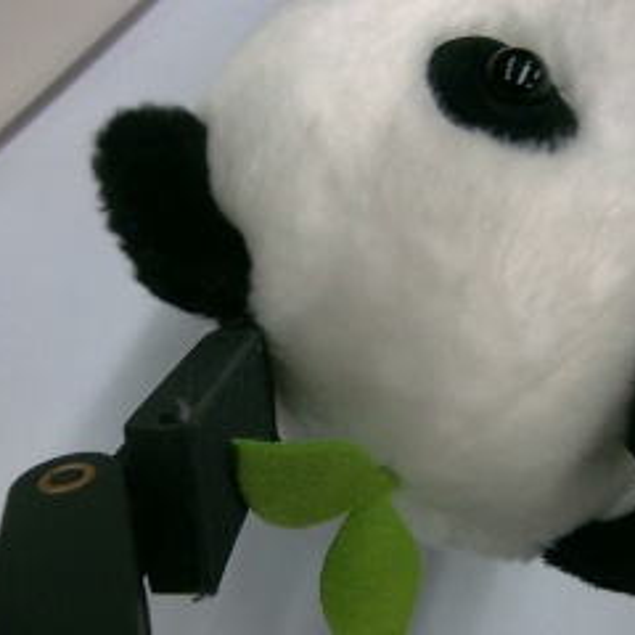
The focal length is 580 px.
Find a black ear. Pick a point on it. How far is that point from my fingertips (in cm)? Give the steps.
Where the fingertips would meet: at (451, 355), depth ≈ 11.4 cm
Black ear: at (165, 210), depth ≈ 8.4 cm
Ahead = object depth − fingertip depth = 8.4 − 11.4 = -3.0 cm
Right of the fingertips ≈ -4.4 cm
Down from the fingertips ≈ -2.3 cm
Distance = √(ahead² + right² + down²) = √((-3.0)² + (-4.4)² + (-2.3)²) = 5.8 cm
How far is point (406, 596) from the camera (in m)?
0.096
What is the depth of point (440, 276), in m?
0.080
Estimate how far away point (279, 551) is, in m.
0.181
